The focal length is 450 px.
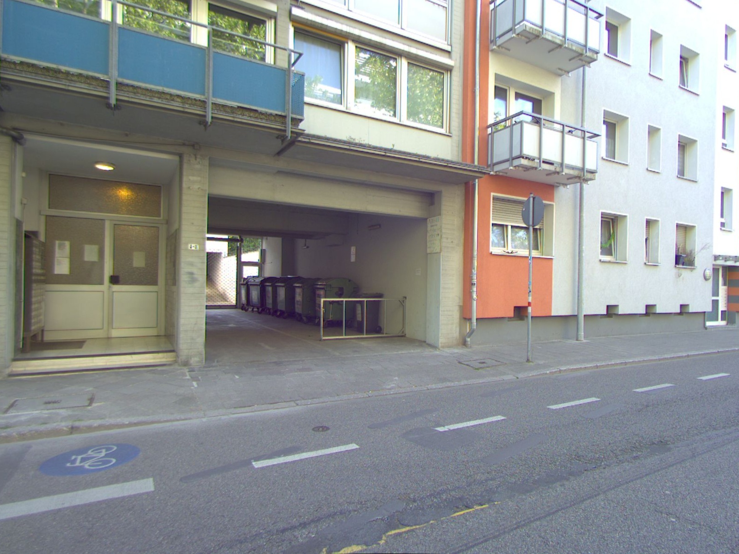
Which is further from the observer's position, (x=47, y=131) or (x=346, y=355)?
(x=346, y=355)

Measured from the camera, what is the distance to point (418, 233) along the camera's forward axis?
11.0 m

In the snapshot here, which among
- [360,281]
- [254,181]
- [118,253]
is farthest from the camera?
[360,281]

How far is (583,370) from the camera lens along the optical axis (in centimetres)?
808

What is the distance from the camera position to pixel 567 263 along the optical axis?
1174 cm

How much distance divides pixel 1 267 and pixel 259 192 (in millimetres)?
3969

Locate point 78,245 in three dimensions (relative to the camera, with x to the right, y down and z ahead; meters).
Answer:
(-5.61, -0.58, 9.05)

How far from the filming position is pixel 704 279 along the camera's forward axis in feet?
49.3

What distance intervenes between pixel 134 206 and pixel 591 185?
11.2 m

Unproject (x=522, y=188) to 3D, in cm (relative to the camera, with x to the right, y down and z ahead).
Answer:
(374, -208, 1098)

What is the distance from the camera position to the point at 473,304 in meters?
10.2

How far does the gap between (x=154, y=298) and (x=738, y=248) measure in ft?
63.3

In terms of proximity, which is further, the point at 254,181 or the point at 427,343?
the point at 427,343

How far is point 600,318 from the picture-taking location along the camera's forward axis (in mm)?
12690

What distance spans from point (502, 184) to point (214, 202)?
25.3 feet

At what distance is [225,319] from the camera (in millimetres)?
14462

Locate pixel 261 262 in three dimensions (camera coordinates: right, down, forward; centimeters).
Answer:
(-509, -62, 2171)

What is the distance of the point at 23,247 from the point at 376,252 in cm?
782

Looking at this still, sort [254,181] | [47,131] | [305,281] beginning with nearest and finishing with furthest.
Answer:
[47,131] → [254,181] → [305,281]

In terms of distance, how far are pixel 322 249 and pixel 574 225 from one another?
8453mm

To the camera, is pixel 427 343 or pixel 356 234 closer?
pixel 427 343

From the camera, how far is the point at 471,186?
10065 mm

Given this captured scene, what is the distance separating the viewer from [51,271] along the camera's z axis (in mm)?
8884
